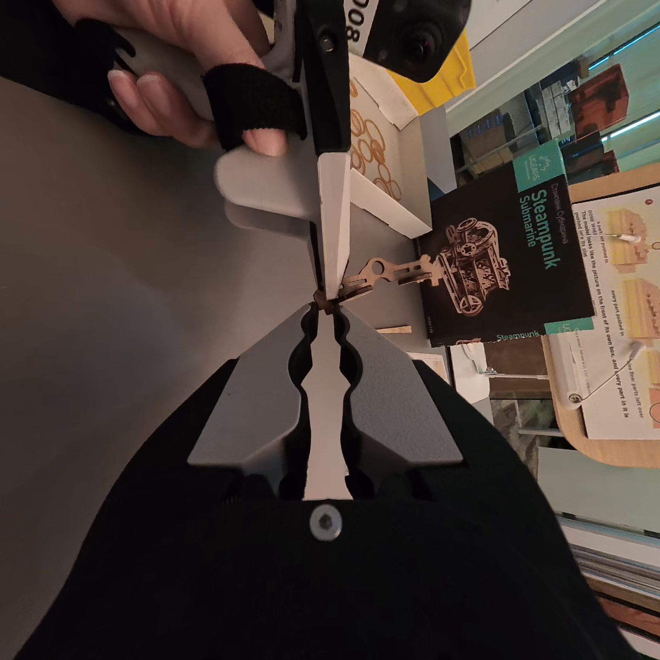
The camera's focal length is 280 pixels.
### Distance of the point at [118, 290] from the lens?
around 144 mm

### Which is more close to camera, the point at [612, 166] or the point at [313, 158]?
the point at [313, 158]

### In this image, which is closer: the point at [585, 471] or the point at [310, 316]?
the point at [310, 316]

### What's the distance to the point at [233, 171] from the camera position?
around 122 mm

